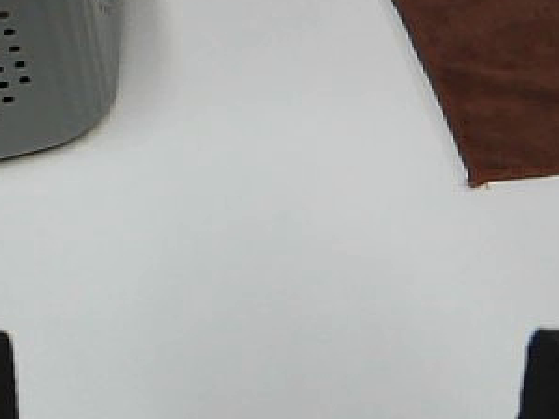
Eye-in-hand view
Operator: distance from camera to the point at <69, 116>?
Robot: 462 millimetres.
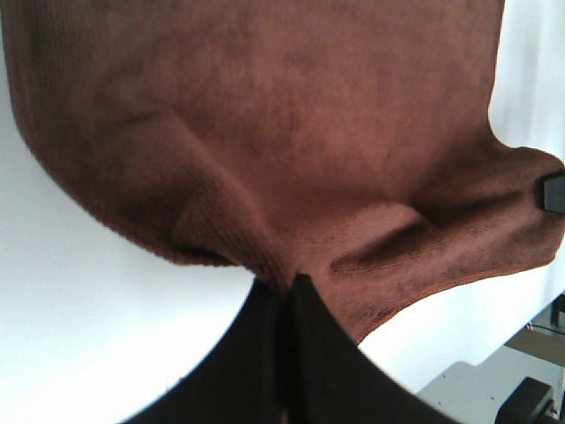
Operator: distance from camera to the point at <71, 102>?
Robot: 147 millimetres.
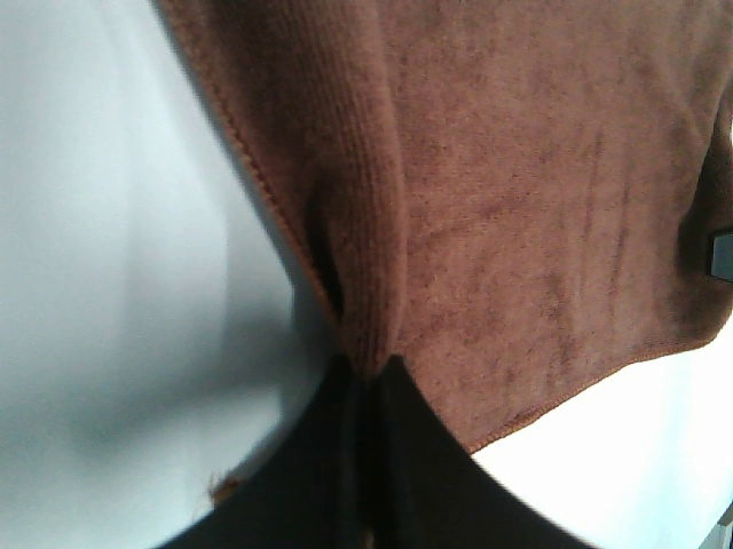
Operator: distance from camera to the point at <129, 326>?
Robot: 105 millimetres.
